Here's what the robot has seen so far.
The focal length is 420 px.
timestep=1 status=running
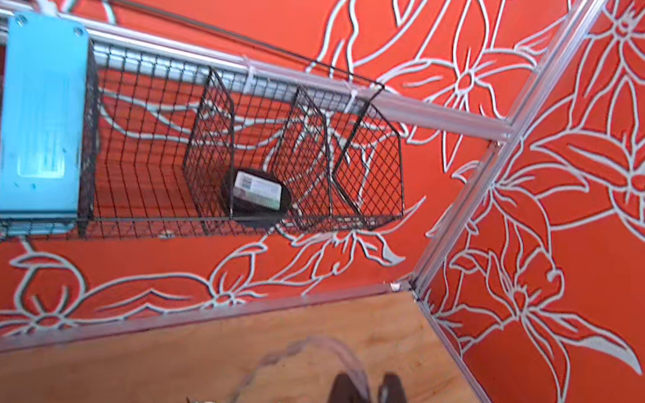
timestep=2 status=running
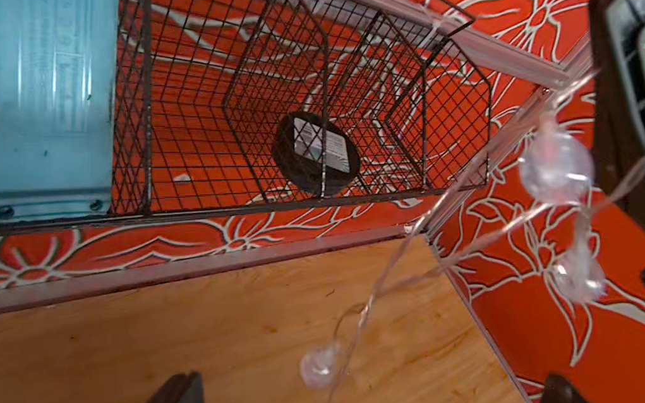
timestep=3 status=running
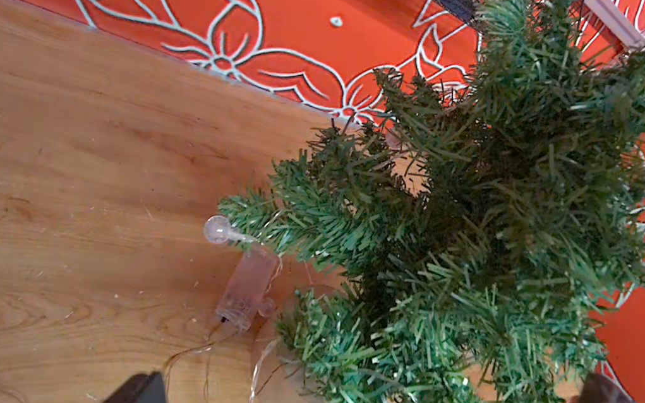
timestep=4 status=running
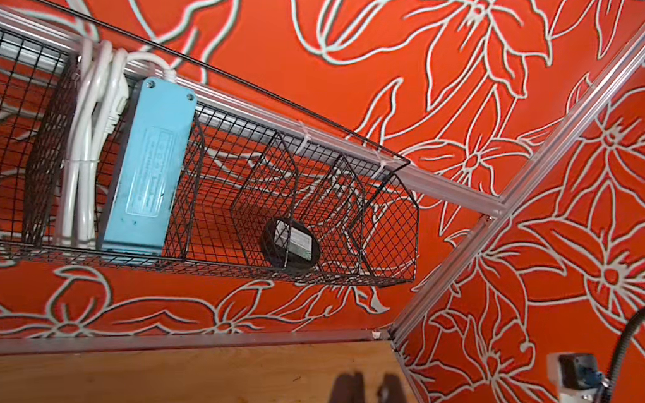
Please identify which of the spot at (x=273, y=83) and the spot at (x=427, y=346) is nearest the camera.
spot at (x=273, y=83)
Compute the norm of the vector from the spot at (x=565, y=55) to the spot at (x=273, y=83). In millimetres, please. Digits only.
528
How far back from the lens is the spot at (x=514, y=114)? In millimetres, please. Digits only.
739
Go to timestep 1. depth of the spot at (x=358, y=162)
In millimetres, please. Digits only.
686
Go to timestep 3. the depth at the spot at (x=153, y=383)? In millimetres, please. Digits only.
105
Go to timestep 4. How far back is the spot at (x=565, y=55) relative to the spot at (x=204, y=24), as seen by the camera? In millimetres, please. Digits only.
239
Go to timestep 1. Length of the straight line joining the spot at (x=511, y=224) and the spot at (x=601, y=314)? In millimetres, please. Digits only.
212
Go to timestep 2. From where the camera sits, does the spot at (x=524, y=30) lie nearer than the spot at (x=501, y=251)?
Yes
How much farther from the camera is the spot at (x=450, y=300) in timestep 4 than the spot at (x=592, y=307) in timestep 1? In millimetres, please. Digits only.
302
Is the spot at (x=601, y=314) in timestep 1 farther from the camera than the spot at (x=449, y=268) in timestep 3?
Yes
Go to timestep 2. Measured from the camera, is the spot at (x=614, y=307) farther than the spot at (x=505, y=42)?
Yes
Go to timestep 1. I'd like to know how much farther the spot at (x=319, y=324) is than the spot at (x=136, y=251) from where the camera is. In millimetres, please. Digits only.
167
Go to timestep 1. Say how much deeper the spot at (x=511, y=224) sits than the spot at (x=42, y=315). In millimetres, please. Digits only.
204
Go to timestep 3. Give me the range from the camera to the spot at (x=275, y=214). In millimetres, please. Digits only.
295
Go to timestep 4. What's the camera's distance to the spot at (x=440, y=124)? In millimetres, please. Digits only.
681
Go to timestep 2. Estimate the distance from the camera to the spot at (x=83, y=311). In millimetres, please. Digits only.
498
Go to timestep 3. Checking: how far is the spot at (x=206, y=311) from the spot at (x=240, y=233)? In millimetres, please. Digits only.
141
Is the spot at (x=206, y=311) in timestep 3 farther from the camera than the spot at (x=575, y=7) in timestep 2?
No
